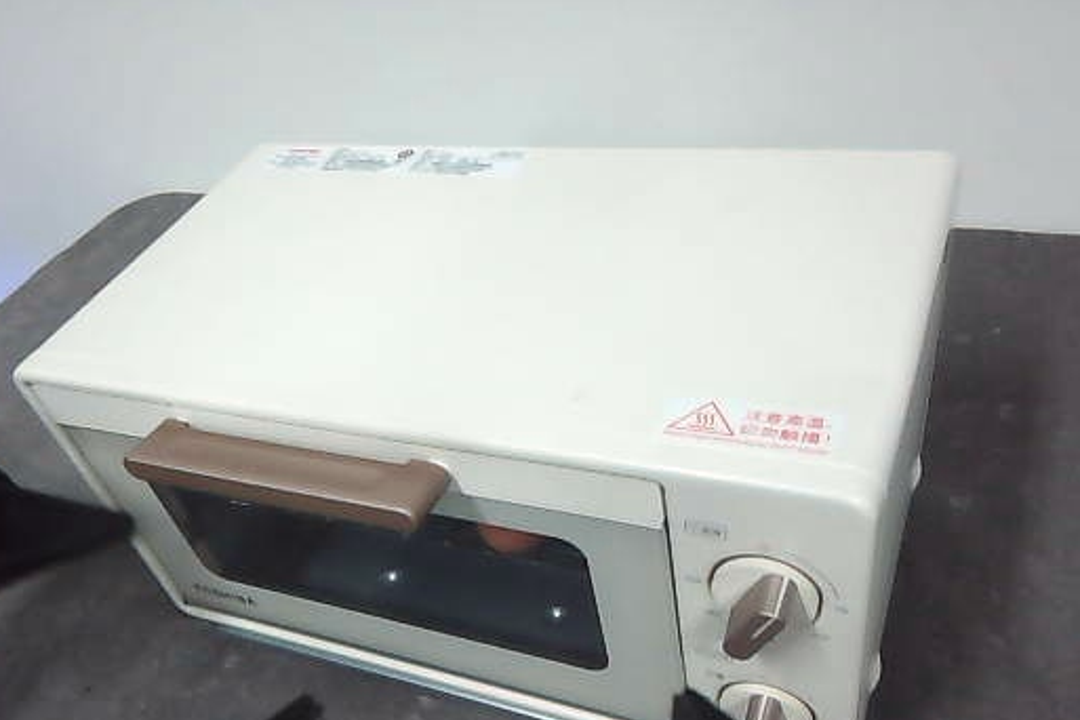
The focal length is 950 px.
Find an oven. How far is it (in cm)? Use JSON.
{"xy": [561, 310], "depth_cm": 36.7}
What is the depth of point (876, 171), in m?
0.39
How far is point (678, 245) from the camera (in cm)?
38.4
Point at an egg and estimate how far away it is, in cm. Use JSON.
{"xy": [516, 540], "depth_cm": 37.0}
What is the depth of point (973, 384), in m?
0.58
